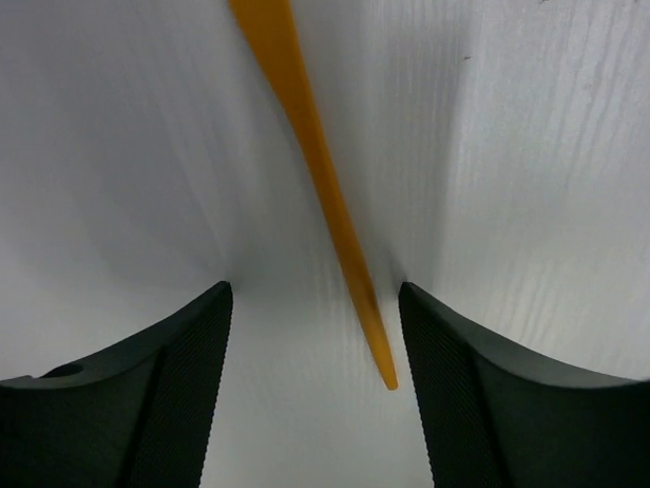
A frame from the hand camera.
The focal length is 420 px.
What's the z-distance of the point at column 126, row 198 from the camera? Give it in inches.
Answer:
5.1
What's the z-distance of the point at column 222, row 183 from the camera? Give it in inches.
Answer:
4.9
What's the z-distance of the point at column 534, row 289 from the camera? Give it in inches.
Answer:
5.9
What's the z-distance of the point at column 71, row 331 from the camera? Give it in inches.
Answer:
6.6
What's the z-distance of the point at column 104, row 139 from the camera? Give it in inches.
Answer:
4.6
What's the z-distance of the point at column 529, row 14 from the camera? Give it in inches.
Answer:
3.8
